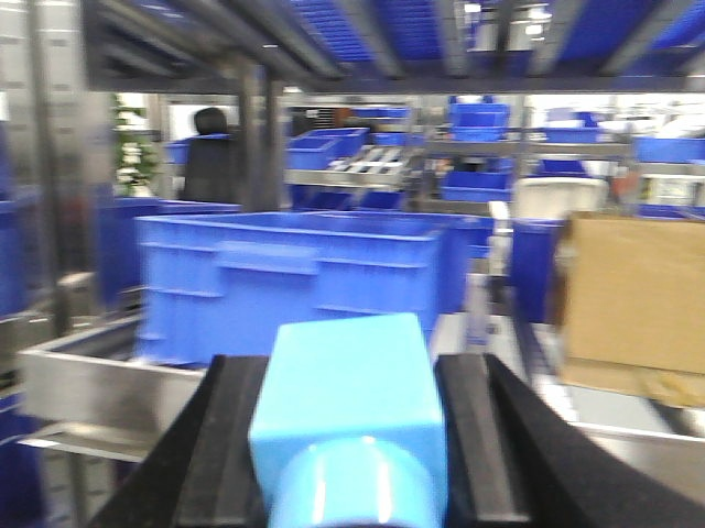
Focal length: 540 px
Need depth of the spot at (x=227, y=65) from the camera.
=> approximately 119.7 cm
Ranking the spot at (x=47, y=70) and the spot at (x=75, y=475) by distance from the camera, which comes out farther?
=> the spot at (x=75, y=475)
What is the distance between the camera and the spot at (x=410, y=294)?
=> approximately 54.2 cm
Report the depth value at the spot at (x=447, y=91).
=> approximately 121.9 cm
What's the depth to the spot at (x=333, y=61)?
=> approximately 117.6 cm
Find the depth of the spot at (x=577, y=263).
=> approximately 59.3 cm
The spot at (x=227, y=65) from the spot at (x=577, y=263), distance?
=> approximately 89.7 cm
